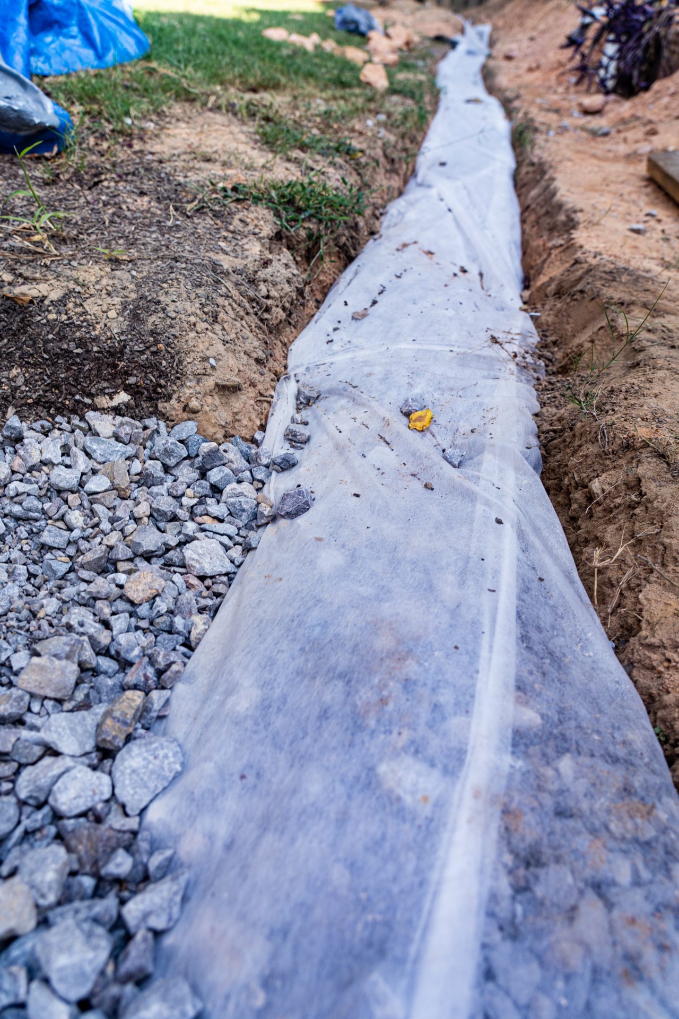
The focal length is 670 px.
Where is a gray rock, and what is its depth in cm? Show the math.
Pixel: (145, 770)
Edges: (120, 801), (172, 739)
Size in pixels = √((172 - 120)² + (801 - 739)²) = 81 px
Real size ≈ 5.5 cm
Distance from the camera = focal length · real size / size in pixels = 670 · 5.5 / 81 = 45.5 cm
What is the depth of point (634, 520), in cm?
58.4
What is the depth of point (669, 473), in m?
0.585
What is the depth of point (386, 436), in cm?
66.0
